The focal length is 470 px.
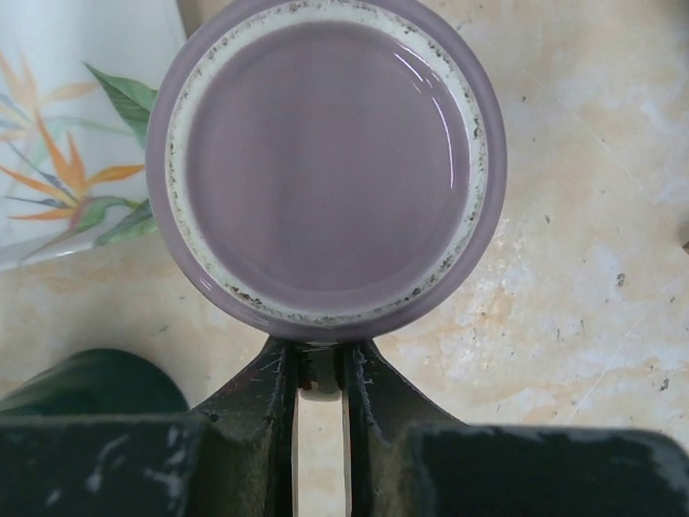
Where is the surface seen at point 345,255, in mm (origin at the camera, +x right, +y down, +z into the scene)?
(0, -1, 105)

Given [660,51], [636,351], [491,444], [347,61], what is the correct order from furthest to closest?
1. [636,351]
2. [660,51]
3. [347,61]
4. [491,444]

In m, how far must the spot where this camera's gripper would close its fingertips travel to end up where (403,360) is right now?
0.091

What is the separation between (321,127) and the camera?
0.333 feet

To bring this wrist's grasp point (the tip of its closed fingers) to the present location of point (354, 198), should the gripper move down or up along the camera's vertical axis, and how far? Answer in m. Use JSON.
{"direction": "up", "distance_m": 0.035}

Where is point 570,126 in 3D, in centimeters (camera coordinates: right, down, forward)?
(9.9, -5.8, 20.5)

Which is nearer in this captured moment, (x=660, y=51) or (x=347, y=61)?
(x=347, y=61)

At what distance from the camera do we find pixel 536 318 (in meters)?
0.220

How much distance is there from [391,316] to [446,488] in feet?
0.246

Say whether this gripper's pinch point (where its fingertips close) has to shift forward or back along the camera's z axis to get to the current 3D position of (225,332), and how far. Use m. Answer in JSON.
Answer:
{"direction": "forward", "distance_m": 0.083}

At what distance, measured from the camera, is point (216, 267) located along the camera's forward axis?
103mm

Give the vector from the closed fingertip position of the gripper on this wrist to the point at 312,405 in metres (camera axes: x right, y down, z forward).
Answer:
(-0.010, 0.053, 0.086)

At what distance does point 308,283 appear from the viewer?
4.14 inches

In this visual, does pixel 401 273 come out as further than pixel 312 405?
No

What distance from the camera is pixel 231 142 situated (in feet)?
0.331

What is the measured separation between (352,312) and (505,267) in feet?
0.440

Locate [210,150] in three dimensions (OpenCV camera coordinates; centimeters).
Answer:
(-2.9, -2.3, 10.0)

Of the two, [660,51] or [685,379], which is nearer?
[660,51]

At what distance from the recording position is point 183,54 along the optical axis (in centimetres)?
9.4

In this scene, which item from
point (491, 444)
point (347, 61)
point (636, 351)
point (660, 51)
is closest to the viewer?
point (491, 444)

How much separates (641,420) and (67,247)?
0.934 feet

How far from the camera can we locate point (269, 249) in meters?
0.105

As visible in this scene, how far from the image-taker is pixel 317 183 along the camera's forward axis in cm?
10.3

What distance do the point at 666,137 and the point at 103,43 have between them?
253mm

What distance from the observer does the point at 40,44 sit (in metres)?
0.209

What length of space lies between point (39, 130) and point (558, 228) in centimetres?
24.6

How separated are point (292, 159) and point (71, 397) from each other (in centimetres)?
15.8
